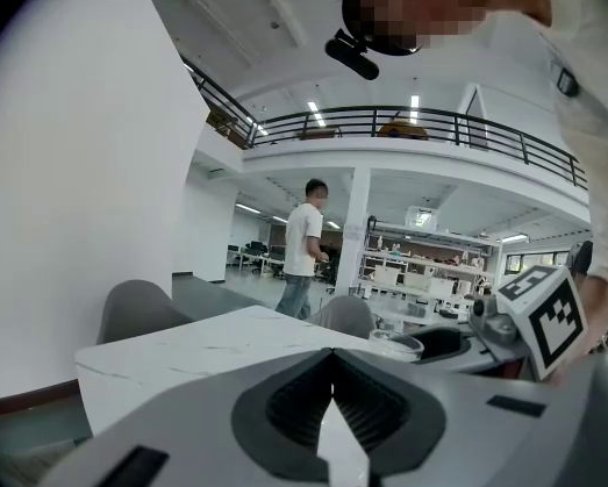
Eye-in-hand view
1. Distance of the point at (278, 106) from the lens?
511 cm.
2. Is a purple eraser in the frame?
No.
